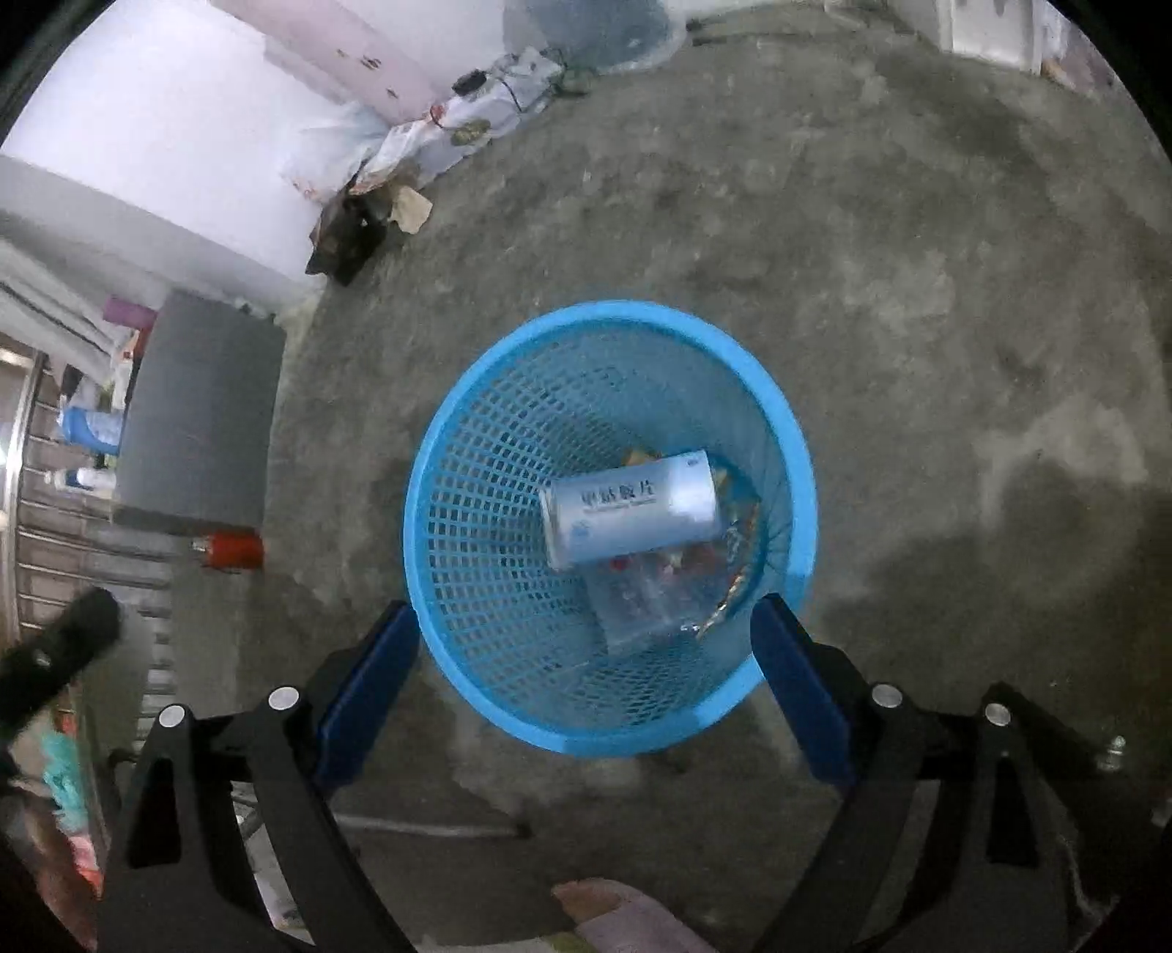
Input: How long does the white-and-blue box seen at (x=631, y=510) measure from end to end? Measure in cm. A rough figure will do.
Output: Estimated 14 centimeters.
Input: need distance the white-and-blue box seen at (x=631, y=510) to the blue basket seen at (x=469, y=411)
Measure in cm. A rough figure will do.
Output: roughly 14 centimeters
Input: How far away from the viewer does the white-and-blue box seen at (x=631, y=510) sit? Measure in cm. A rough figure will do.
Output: The white-and-blue box seen at (x=631, y=510) sits about 35 centimeters away.
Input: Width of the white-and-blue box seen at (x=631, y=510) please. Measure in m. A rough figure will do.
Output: I'd estimate 0.07 meters.
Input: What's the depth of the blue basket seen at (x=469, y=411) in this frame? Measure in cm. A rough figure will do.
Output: The camera is 29 centimeters from the blue basket seen at (x=469, y=411).
